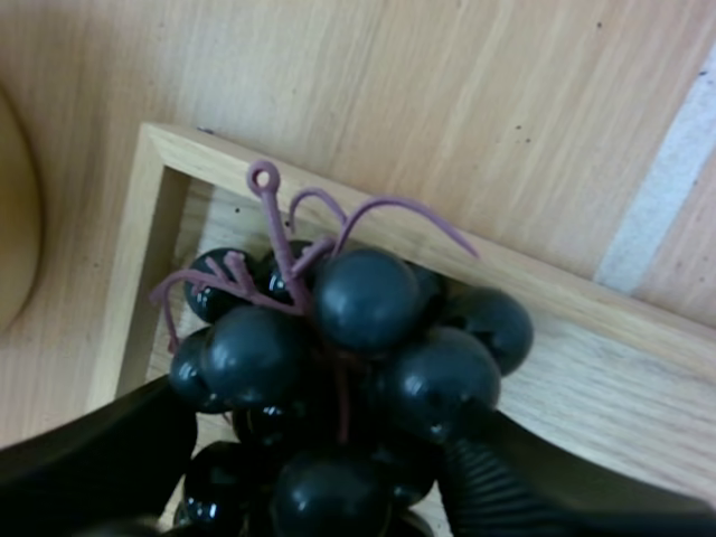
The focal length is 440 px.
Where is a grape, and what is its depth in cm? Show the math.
Location: (364, 301)
Edges: (340, 347), (394, 256)
Size in the image = √((394 - 340)² + (347 - 256)²) = 106 px
Actual size ≈ 1.9 cm
Distance from the camera = focal length × actual size / size in the image = 440 × 1.9 / 106 = 7.9 cm
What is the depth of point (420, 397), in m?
0.074
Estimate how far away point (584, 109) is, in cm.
10.9
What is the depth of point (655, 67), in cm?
10.4
